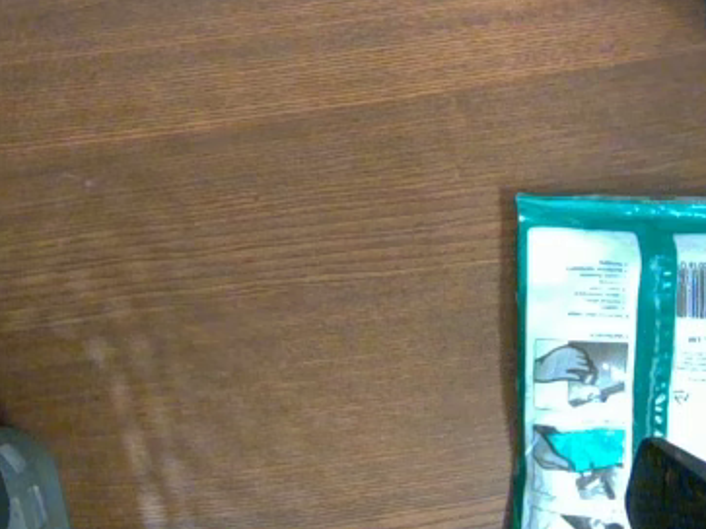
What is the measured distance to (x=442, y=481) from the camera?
0.37 m

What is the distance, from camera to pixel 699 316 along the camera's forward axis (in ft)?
1.16

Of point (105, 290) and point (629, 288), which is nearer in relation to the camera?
point (629, 288)

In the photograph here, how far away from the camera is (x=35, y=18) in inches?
15.05

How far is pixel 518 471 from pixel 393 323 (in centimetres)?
11.1

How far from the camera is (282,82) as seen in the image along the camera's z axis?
38.0 centimetres

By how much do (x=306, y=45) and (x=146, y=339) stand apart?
202mm

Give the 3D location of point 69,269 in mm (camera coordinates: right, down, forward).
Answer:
(-174, 3, 378)

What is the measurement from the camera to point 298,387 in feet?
1.23

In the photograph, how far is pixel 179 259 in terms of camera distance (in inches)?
14.85

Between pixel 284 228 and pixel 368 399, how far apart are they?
11.3cm

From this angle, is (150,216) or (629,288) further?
(150,216)

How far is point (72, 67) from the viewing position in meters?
0.38

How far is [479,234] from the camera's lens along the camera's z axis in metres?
0.38

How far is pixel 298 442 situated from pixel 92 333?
0.463ft

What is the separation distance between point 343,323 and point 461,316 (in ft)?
0.23

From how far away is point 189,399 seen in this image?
0.38 meters

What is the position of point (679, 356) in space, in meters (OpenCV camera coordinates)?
(0.179, 0.051, 0.355)

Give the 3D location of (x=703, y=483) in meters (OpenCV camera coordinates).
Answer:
(0.044, 0.028, 0.081)

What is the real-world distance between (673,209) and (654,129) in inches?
2.00
